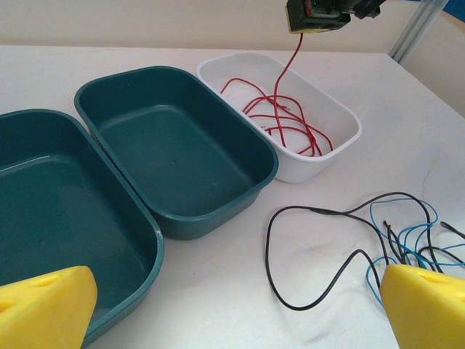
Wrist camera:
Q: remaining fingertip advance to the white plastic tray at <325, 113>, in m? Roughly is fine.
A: 0.38 meters
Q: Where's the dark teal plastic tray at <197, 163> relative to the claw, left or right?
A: left
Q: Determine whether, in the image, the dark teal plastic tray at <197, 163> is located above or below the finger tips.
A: above
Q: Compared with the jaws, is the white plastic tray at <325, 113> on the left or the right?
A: right
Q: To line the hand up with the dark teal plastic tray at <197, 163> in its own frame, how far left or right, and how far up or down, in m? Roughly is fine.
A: 0.05 meters left, then 0.08 meters down
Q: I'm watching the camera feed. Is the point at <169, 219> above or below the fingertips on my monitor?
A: above
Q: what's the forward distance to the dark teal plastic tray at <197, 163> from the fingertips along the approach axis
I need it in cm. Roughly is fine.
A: 28 centimeters
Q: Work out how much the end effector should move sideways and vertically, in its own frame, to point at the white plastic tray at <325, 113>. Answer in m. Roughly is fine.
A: 0.14 meters right, then 0.04 meters down
